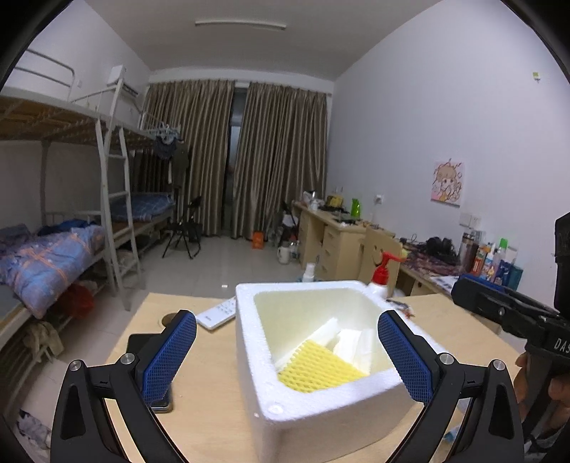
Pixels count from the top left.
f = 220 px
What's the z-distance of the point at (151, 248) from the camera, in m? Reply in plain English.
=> The depth is 2.54 m.
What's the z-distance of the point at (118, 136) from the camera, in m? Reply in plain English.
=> The depth is 1.33 m.
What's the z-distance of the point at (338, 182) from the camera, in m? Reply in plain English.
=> The depth is 2.89 m.
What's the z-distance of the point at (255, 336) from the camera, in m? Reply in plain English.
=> The depth is 0.16 m.
